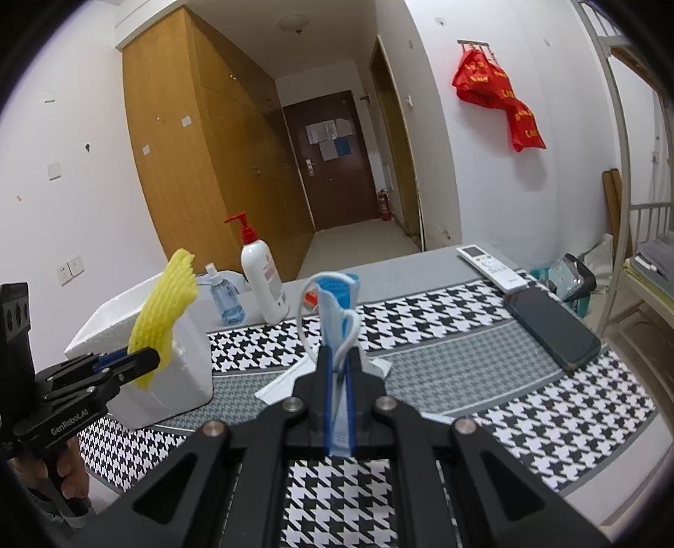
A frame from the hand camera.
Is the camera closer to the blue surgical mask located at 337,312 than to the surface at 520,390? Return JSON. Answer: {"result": true}
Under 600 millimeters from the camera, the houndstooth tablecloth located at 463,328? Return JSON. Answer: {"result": true}
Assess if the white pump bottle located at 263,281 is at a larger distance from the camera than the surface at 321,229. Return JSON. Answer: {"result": false}
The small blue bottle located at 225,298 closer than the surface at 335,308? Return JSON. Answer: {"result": false}
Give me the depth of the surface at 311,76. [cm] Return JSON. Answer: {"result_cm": 286.4}
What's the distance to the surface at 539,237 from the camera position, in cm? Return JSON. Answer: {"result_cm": 123.3}
